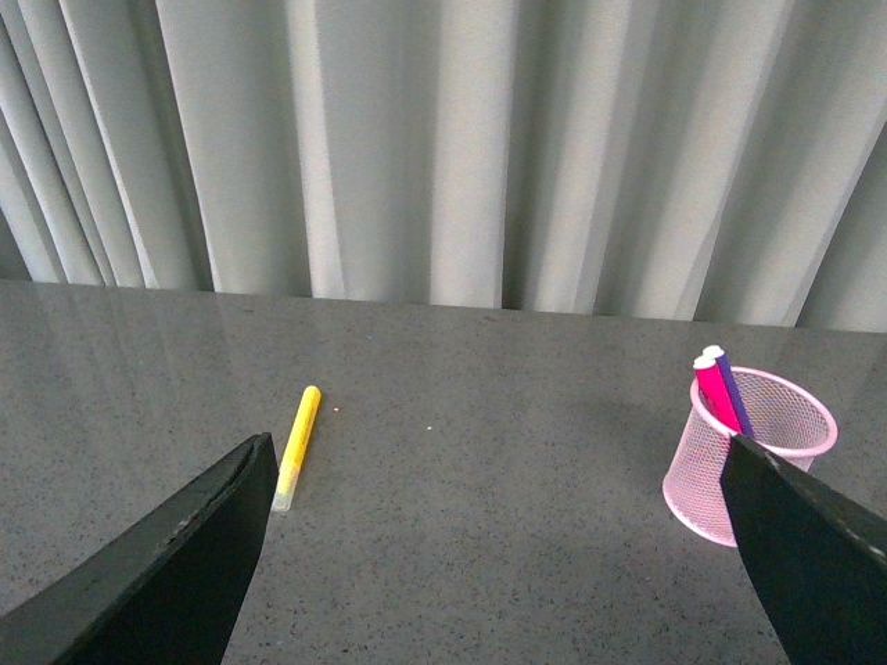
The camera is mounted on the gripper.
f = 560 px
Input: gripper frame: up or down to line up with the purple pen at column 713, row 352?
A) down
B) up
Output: A) down
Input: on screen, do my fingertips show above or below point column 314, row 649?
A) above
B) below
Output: A) above
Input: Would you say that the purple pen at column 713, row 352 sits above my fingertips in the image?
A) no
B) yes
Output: B) yes
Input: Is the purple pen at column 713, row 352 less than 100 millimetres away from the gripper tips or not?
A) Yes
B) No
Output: B) No
